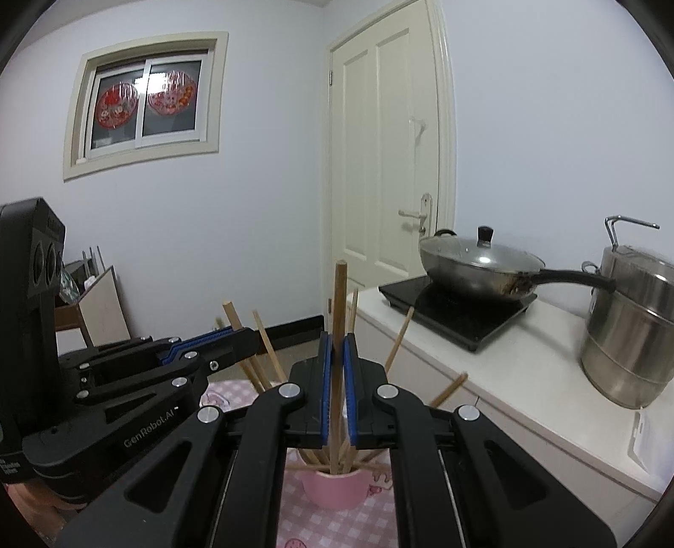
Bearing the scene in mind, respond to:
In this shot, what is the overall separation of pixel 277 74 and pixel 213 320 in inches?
64.27

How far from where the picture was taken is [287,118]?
140.7cm

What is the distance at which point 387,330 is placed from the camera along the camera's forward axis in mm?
515

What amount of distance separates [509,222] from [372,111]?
86.6 centimetres

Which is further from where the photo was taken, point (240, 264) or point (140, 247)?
point (240, 264)

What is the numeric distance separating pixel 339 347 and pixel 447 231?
73.6cm

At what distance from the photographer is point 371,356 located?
1.877ft

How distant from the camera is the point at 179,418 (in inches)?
2.98

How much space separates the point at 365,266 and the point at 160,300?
1.243 m

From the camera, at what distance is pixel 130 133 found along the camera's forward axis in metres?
1.026

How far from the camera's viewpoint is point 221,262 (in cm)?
147.9

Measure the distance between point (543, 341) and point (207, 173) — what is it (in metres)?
1.634

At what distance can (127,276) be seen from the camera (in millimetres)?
1184

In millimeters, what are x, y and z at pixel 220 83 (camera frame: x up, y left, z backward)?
(1132, 686, -1137)

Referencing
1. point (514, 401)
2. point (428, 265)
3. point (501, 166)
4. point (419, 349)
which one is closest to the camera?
point (514, 401)

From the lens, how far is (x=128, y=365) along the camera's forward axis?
0.344ft

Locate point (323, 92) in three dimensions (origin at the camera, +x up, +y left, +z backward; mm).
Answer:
(1187, 84, -1418)

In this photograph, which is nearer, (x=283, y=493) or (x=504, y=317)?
(x=283, y=493)

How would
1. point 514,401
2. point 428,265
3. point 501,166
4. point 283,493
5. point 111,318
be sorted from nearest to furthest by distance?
point 283,493 < point 514,401 < point 428,265 < point 501,166 < point 111,318

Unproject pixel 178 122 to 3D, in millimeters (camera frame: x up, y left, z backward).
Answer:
(912, 948, -1163)

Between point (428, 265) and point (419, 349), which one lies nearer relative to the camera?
point (419, 349)

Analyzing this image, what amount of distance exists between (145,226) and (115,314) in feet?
1.724

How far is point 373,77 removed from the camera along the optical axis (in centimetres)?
105.2
